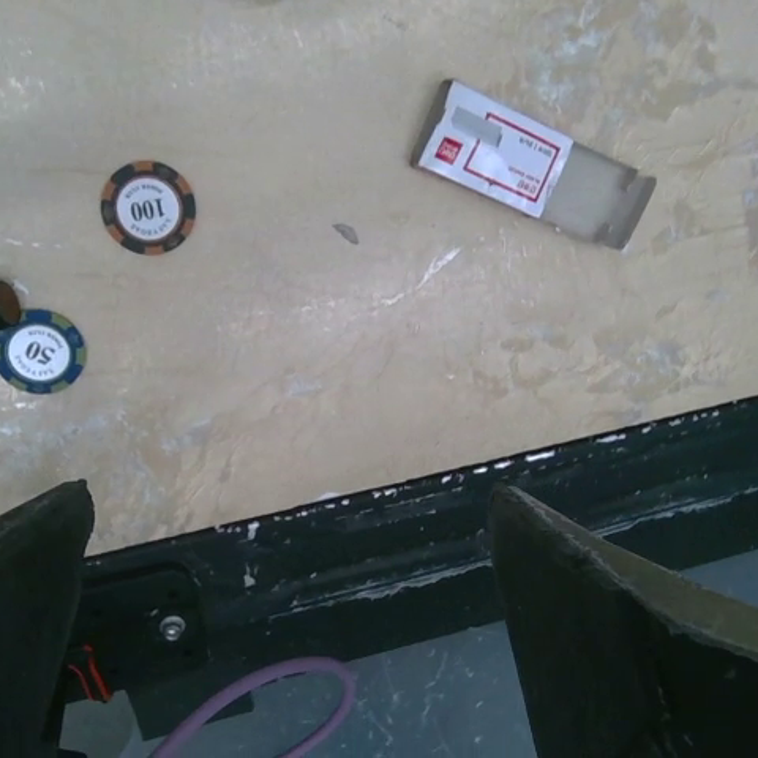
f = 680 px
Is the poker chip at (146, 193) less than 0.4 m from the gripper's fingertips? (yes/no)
yes
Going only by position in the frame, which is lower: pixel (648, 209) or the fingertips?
the fingertips
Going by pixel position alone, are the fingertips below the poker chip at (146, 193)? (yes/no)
yes
